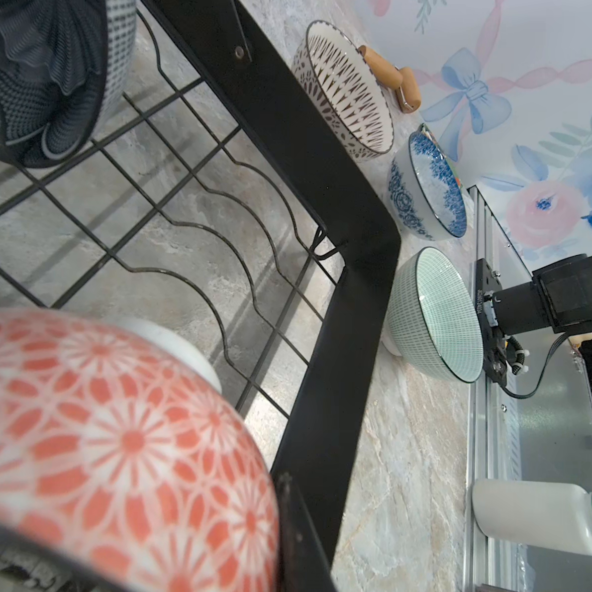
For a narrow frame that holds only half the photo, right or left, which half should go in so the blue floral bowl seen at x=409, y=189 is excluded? Left
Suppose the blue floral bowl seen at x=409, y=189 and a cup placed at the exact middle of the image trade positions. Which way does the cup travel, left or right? Right
